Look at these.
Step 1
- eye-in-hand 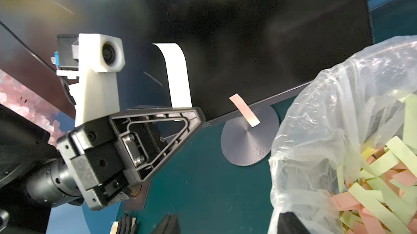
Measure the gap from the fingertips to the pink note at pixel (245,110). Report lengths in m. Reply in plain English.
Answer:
It measures 0.280 m.
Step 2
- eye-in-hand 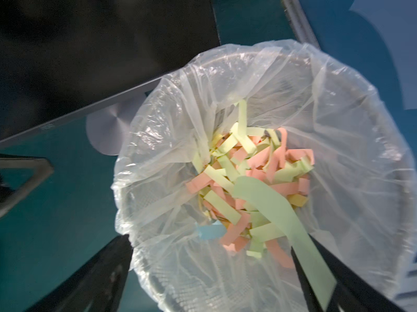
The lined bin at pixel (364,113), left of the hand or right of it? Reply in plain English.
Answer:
Confirmed: right.
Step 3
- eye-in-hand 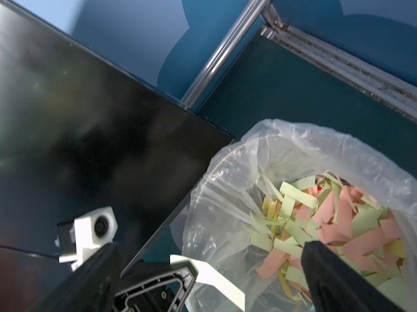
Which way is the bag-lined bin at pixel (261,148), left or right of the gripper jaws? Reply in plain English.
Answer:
Pretty sure it's right.
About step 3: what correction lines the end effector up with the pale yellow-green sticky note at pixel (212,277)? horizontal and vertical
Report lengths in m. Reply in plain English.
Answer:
You'd go 0.004 m right and 0.099 m down.
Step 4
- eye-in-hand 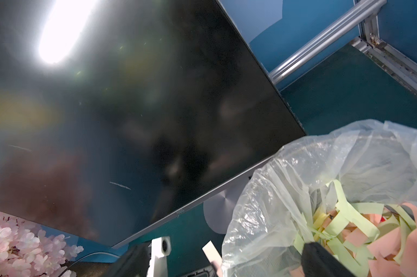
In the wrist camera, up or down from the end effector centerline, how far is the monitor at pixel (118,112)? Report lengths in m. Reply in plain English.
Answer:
About 0.024 m up.
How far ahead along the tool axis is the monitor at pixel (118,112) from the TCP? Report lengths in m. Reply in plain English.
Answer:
Something like 0.179 m.
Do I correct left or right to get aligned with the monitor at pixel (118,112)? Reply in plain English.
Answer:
Left, I think.
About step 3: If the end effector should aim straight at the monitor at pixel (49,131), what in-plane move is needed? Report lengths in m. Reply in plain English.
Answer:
About 0.179 m left and 0.003 m up.
